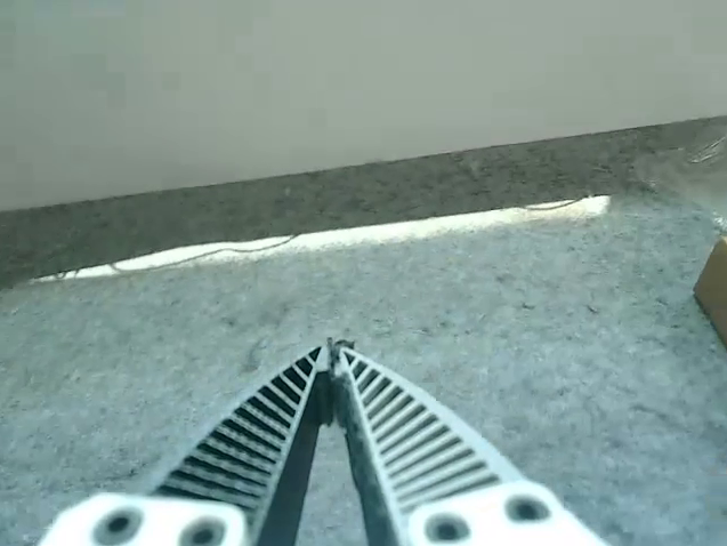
- From where this photo was taken, how far away is point column 35, row 311? Give it in m. Answer in JSON.
- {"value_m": 0.406}
- From where this photo was taken, how far away is point column 637, row 166? Give it in m. Answer in JSON.
- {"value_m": 0.454}
- how far apart point column 637, row 166 and point column 599, row 133
Give it in m. Answer in JSON.
- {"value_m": 0.063}
- What is the depth value of point column 88, row 356? Give it in m. Answer in JSON.
- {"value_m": 0.367}
- Quick check: how far is point column 603, row 360 from point column 656, row 190? Give it in m. Answer in JSON.
- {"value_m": 0.189}
- Could you estimate how far point column 656, row 190 is from the camera? Give it in m. Answer in JSON.
- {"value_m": 0.428}
- Is the gap between the camera and point column 603, row 360 smaller than 0.16 m? Answer in JSON.
- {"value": false}
